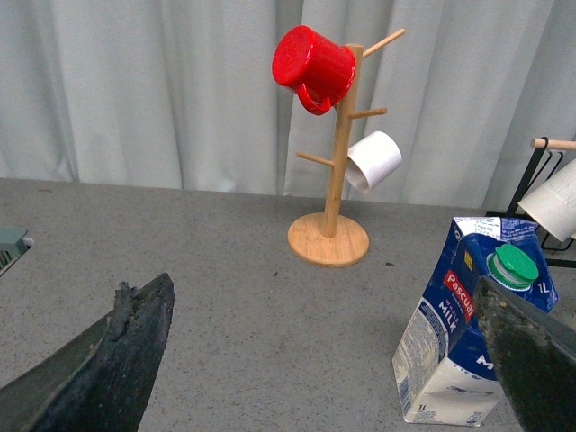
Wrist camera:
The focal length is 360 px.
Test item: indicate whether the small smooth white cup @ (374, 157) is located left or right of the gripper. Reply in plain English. Right!
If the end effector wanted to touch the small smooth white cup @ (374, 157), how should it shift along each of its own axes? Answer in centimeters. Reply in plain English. Move the gripper 11 cm to the right, 10 cm down and 39 cm forward.
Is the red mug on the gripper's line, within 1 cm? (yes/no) No
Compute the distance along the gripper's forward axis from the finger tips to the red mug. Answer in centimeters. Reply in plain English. About 33 cm along the axis.
